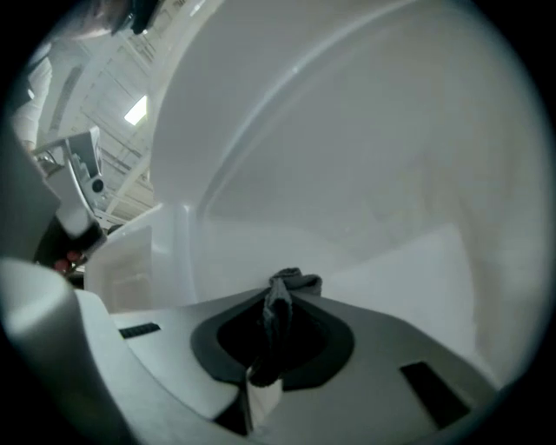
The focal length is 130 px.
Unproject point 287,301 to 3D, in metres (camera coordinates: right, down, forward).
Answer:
(0.006, 0.056, 0.083)

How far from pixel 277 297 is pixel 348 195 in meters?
0.147

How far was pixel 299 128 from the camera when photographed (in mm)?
108

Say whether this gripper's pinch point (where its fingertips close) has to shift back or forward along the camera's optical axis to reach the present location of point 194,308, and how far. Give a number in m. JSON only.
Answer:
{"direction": "back", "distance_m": 0.047}

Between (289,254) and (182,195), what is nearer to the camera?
(182,195)

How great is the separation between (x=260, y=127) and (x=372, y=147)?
0.131 m

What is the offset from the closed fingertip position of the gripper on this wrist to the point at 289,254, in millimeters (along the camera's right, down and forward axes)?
(21, -11, 55)

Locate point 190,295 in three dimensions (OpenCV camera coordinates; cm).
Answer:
(-7.6, 6.5, 9.1)

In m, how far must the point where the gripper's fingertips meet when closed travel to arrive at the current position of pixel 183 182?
0.124

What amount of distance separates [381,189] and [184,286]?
0.772ft

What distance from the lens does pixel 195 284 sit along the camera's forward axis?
9.7cm

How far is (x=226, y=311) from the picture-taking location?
62 millimetres

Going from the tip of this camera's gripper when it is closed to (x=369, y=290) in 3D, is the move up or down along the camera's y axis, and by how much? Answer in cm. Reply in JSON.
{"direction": "down", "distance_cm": 3.6}

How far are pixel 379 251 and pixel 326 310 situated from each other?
0.123 meters

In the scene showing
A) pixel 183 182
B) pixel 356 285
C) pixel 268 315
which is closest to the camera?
pixel 268 315

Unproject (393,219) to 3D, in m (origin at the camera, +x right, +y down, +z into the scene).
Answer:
(0.139, -0.002, 0.129)

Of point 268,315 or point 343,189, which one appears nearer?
point 268,315

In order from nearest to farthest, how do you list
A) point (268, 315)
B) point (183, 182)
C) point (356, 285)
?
point (268, 315), point (183, 182), point (356, 285)

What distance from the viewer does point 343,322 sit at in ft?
0.169

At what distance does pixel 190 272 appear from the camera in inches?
3.92

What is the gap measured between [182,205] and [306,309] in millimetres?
145

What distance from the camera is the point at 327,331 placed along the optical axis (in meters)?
0.052

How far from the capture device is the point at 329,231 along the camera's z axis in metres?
0.178

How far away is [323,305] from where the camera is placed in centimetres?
7.0

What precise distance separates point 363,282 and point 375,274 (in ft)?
0.061

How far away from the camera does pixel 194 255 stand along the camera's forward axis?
0.108 m
